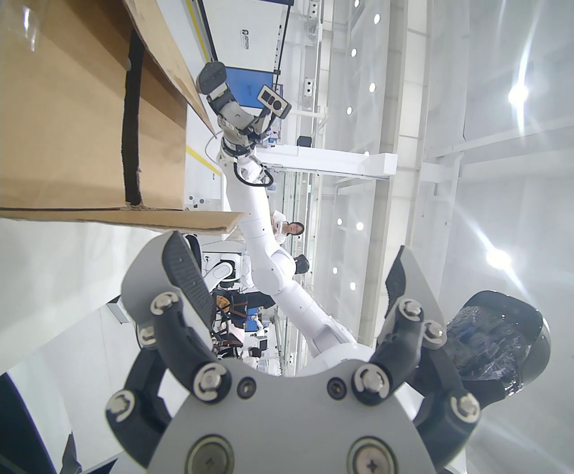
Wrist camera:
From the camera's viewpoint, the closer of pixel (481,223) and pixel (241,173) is pixel (241,173).
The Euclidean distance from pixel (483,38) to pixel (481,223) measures 3.34 m.
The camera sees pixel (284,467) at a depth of 0.05 m.
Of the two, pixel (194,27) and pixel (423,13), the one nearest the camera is pixel (194,27).
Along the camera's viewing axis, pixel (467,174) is 3.87 m out.
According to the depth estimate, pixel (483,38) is 3.31 m from the camera.
